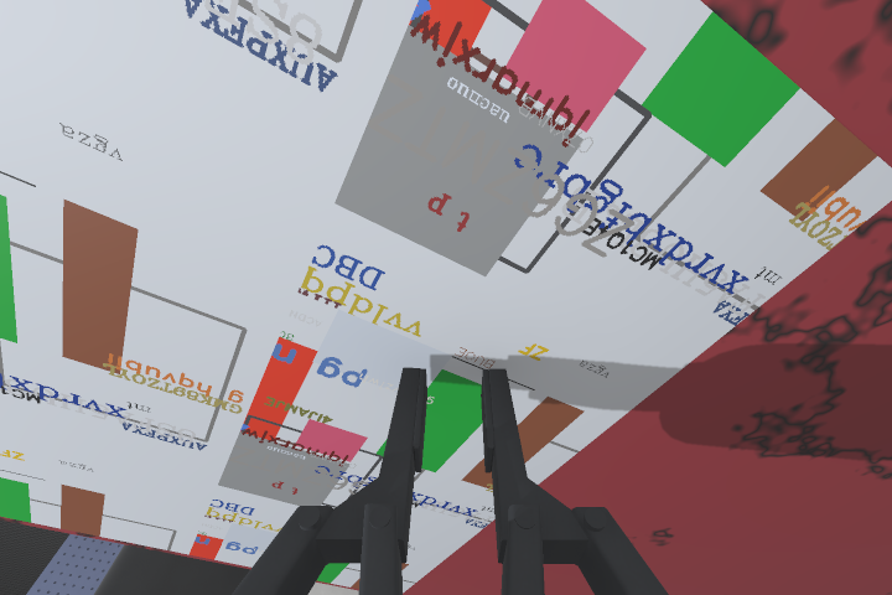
> gripper axis vs the sheet of paper at column 342, row 238: inside 20 millimetres?
nope
> Say whether the surface at column 691, row 270 is left of the gripper.
nope
> Could you estimate how far the surface at column 660, row 454 is from the fingertips of the gripper? Tell me briefly.
It measures 97 millimetres.
> how far r the fingers from the surface at column 451, row 381
Tell me briefly.
Around 10 millimetres to the surface at column 451, row 381.
> Ignoring left-right and up-down, how far ahead of the fingers along the tool axis is the sheet of paper at column 342, row 238? Tell me briefly.
Something like 8 millimetres.
